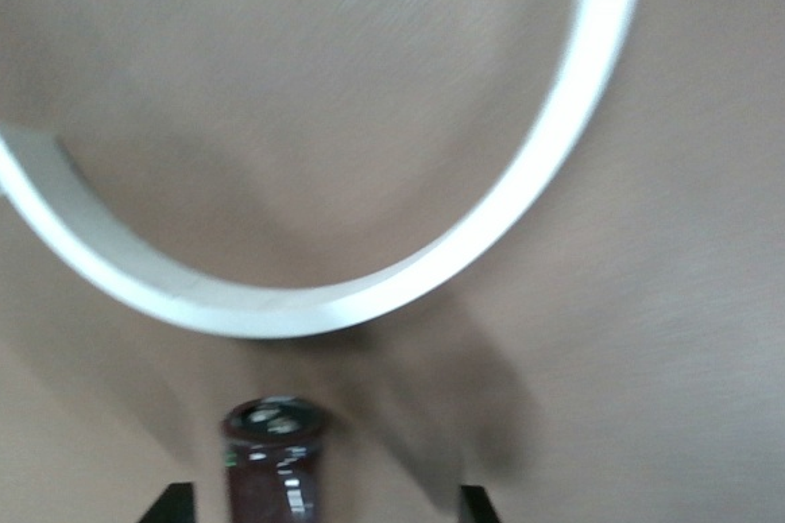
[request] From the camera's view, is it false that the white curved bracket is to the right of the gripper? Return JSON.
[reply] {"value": "yes"}
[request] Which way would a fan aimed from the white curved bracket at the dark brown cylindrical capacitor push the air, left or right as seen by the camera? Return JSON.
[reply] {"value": "right"}
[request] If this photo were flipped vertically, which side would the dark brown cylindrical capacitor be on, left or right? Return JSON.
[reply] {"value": "left"}
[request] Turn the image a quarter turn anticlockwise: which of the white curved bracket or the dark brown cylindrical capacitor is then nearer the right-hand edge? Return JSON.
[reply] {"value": "the dark brown cylindrical capacitor"}
